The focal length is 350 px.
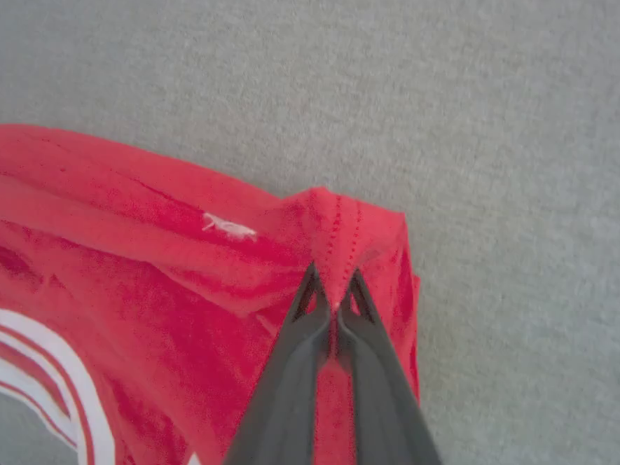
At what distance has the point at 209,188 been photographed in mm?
156

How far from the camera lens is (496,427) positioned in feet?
0.452

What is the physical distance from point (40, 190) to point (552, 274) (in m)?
0.243

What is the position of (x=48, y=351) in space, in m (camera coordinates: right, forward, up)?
(-0.135, 0.177, -0.062)

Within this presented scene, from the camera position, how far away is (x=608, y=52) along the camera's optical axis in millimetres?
143

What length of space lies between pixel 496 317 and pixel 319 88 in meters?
0.130

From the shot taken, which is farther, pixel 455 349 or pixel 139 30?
pixel 139 30

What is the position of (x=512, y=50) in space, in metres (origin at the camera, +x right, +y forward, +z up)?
(0.091, 0.151, 0.082)

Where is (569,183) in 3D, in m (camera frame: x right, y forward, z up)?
(0.108, 0.139, 0.020)

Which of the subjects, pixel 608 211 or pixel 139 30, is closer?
pixel 608 211

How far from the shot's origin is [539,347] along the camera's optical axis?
13.6cm

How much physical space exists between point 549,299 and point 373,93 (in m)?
0.117

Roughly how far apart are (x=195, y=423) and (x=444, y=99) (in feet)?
0.596

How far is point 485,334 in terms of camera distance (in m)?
0.140

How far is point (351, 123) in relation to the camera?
0.161 m

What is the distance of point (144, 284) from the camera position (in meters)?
0.169

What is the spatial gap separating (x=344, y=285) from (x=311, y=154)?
0.298 ft

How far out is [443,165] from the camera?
0.493 ft

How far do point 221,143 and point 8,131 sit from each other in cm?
12.4

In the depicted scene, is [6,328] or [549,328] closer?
[549,328]

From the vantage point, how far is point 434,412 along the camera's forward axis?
0.143 metres
